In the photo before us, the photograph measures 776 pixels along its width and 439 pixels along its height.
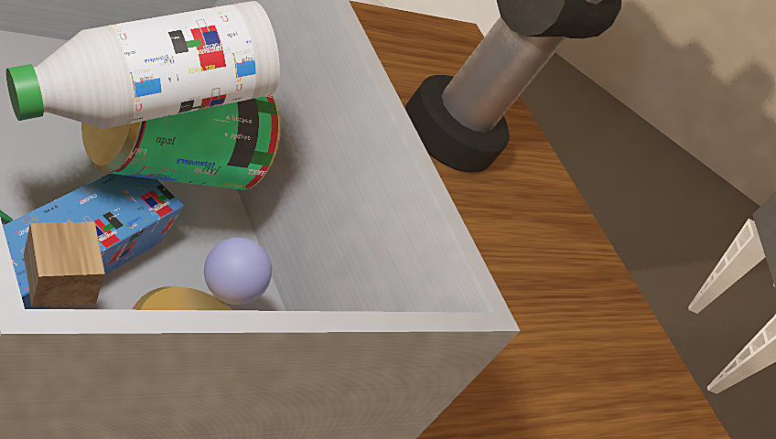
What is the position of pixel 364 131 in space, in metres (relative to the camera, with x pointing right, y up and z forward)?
(-0.015, 0.057, 0.802)

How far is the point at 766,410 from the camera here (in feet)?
8.885

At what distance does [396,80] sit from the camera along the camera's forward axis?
3.758 ft

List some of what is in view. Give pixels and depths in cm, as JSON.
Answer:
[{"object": "bottle", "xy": [153, 68], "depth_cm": 70.1}]

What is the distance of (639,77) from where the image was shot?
3.287 m

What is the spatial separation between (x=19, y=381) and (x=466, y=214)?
567 millimetres

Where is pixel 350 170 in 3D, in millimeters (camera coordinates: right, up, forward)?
(-24, 32, 812)

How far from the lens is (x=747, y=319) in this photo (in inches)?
115.08

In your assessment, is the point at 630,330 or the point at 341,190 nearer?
the point at 341,190

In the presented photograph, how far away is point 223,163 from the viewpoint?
0.800 metres

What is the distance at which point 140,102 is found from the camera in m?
0.705

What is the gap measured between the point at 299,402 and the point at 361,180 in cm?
18.5

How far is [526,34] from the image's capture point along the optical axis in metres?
1.006

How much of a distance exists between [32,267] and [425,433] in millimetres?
303

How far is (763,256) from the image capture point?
0.945 m

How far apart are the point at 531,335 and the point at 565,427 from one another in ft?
0.285

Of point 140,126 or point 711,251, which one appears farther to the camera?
point 711,251

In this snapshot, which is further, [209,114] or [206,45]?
[209,114]
